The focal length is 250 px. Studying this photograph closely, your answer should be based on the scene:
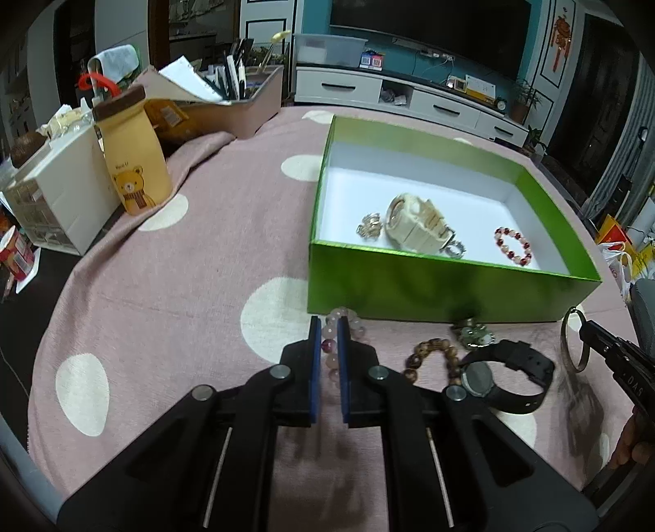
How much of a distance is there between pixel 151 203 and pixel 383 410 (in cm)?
29.0

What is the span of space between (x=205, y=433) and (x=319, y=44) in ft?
6.205

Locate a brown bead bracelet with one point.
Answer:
(434,356)

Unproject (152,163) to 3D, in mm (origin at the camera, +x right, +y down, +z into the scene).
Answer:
(-188, -103, 207)

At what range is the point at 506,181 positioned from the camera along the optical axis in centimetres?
28.0

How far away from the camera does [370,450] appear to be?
11.8 centimetres

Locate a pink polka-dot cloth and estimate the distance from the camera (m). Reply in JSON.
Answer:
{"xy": [184, 287], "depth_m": 0.178}

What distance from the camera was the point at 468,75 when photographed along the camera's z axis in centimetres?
145.6

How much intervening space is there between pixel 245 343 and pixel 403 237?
15.2 cm

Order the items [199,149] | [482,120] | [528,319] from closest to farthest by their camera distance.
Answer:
[528,319] < [199,149] < [482,120]

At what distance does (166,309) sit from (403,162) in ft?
0.975

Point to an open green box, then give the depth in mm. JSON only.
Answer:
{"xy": [442, 287], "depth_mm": 140}

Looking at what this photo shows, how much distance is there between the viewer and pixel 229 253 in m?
0.205

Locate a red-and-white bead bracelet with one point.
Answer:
[514,246]

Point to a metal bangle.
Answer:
(571, 340)

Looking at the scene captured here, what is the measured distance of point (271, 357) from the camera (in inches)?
6.02

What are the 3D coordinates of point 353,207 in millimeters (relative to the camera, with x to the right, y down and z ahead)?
(27, -54, 255)

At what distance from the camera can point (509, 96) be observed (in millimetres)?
1488

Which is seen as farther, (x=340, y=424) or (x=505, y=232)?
(x=505, y=232)

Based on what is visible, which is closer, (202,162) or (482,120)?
(202,162)

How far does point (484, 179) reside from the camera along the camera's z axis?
0.284m

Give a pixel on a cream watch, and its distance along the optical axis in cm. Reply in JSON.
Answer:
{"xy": [418, 223], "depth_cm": 19.6}

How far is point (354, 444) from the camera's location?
0.395ft
